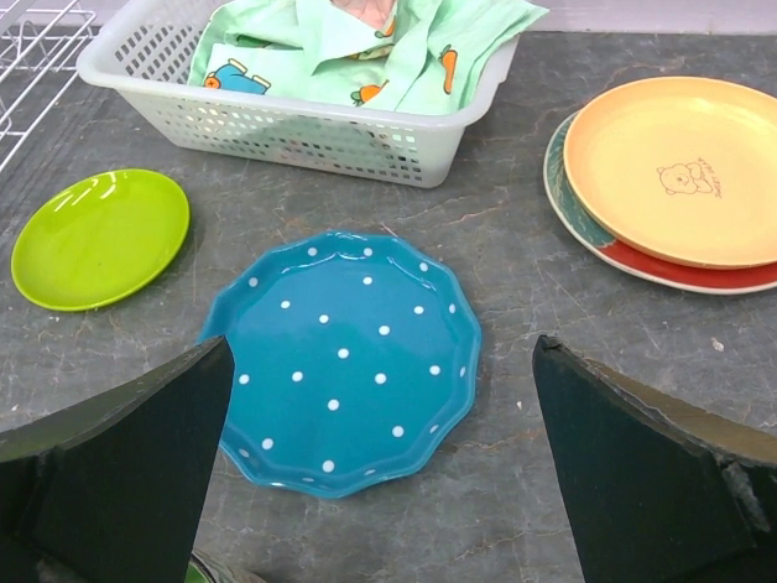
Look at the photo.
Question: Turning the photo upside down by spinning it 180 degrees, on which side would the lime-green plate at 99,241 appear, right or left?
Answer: right

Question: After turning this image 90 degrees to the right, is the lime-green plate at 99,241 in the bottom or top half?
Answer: top

